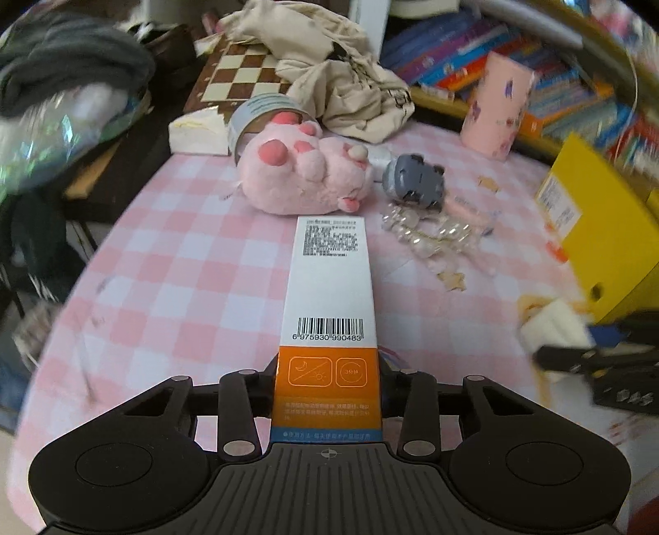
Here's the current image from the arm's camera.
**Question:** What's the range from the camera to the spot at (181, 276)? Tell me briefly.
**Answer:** That's 20.5 cm.

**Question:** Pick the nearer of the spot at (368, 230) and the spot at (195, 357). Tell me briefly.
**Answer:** That's the spot at (195, 357).

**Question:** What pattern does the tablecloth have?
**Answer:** The tablecloth has a pink and white checkered pattern.

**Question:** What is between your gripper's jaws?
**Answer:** A long box with white, orange and blue sections is between the jaws.

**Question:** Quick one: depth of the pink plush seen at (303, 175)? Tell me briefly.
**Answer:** 21.0 cm or so.

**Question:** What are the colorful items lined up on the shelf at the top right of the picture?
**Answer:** They are books standing in a row.

